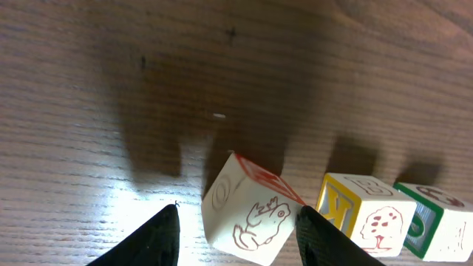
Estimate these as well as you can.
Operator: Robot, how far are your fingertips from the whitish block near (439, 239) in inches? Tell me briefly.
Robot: Distance is 4.1 in.
